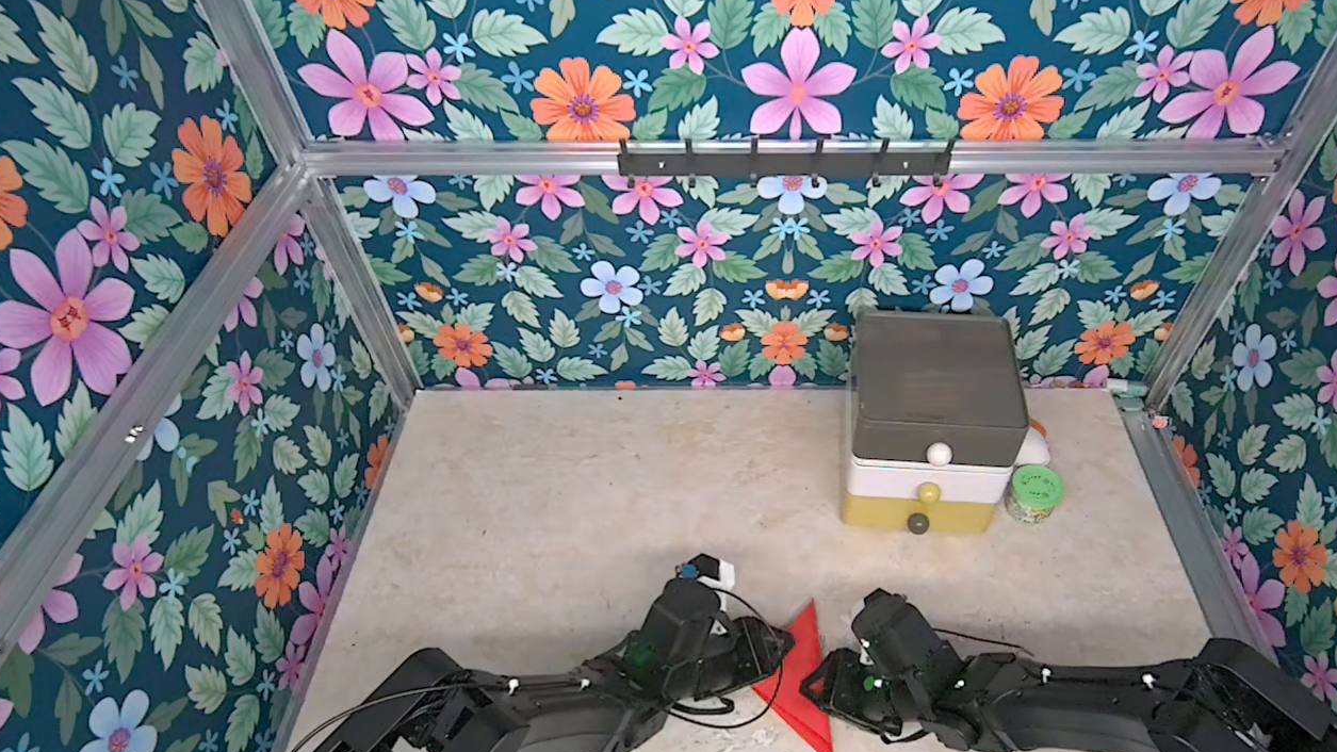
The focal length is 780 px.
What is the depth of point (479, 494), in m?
1.102
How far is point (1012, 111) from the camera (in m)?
0.920
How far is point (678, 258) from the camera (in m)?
1.086
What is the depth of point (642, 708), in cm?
66.6
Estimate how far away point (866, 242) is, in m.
1.065
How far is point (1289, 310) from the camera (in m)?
0.973
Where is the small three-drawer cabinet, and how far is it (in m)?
(938, 414), 0.918 m
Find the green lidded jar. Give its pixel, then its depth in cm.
(1034, 492), 104.5 cm
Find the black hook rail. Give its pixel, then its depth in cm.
(819, 161), 93.4 cm
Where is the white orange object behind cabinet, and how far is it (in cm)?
(1037, 447), 110.4 cm
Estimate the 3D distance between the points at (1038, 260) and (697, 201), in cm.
48.1
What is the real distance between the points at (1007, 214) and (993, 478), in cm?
35.7
